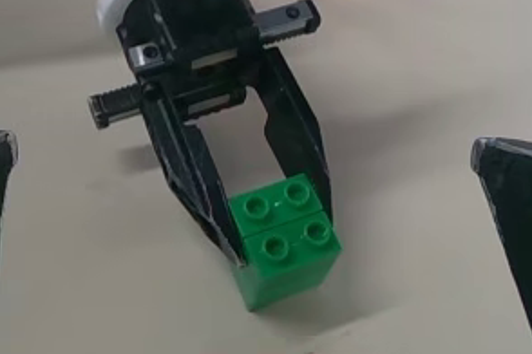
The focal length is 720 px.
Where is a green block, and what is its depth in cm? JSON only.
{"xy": [294, 253], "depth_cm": 24.1}
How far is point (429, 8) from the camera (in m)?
0.381
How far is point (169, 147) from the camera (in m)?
0.263
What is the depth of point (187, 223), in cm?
28.4
